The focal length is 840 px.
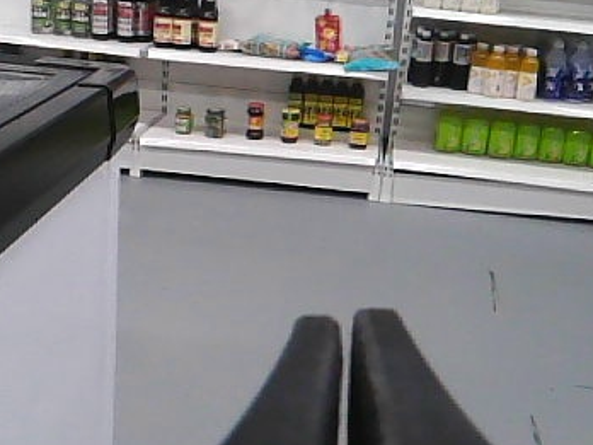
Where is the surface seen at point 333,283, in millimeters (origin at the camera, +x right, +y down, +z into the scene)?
(103, 170, 2351)

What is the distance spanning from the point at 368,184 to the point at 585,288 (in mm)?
884

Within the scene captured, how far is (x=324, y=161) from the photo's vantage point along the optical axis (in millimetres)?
2996

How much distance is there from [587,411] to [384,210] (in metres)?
1.22

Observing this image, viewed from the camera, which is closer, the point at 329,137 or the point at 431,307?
the point at 431,307

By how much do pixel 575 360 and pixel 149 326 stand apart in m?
1.03

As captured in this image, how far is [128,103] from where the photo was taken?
934mm

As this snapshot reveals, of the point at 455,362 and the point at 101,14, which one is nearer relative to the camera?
the point at 455,362

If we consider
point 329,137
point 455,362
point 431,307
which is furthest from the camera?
point 329,137

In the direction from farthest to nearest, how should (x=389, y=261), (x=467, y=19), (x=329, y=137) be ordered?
1. (x=329, y=137)
2. (x=467, y=19)
3. (x=389, y=261)

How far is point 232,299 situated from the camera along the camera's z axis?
221.7 cm

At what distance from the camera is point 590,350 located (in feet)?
6.88

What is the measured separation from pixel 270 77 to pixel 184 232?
0.92 metres

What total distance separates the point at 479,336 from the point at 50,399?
1452 millimetres

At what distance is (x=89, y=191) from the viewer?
897 millimetres

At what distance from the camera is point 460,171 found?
297.3 centimetres

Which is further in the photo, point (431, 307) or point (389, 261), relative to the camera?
point (389, 261)

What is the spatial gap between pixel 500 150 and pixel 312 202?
0.74m

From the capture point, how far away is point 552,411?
183.1 cm

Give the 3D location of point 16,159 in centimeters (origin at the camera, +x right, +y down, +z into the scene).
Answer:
(-21.4, -4.9, 66.0)

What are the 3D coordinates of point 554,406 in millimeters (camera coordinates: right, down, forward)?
(563, 400, 1845)

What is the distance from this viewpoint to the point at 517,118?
10.049 ft

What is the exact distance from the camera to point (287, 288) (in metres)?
2.29
